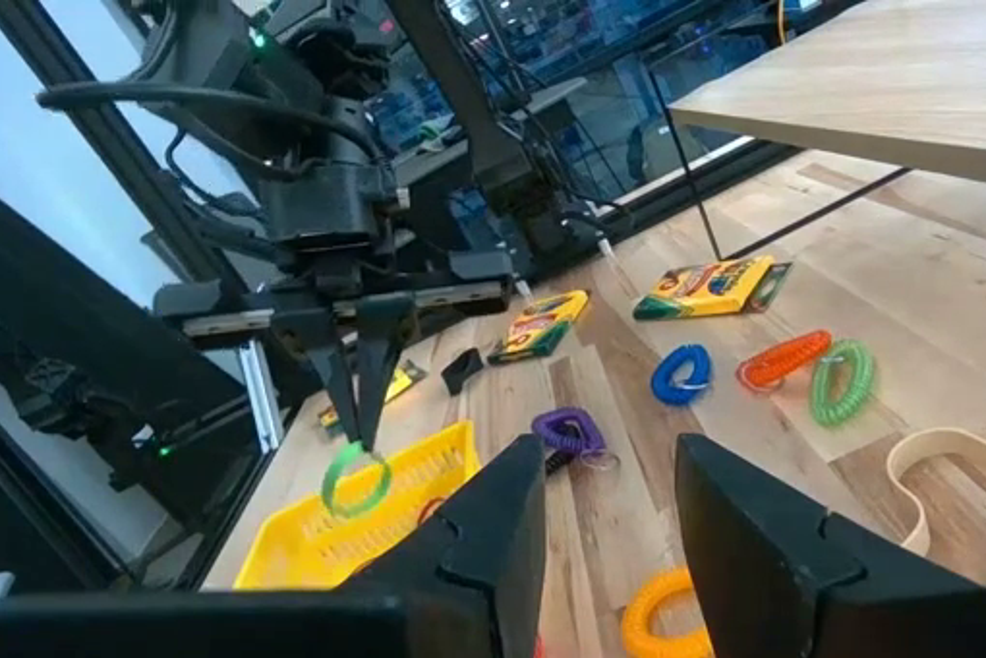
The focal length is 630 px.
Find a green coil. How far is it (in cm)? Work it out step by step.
Location: (836, 380)
Edges: (813, 380), (874, 387)
Size in pixels = sqrt((874 - 813)^2 + (387 - 380)^2) = 61 px
Physical size ≈ 3.2 cm
Distance = focal length * physical size / size in pixels = 630 * 3.2 / 61 = 33.0 cm
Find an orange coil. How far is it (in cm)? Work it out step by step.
Location: (783, 362)
Edges: (742, 384), (828, 333)
Size in pixels = sqrt((828 - 742)^2 + (384 - 333)^2) = 100 px
Physical size ≈ 5.9 cm
Distance = focal length * physical size / size in pixels = 630 * 5.9 / 100 = 37.2 cm
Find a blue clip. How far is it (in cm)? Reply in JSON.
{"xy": [681, 372], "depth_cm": 43.4}
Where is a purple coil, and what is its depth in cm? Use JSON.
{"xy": [563, 430], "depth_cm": 42.2}
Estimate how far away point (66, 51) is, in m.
0.591
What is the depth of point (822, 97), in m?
0.322
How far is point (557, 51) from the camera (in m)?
3.429
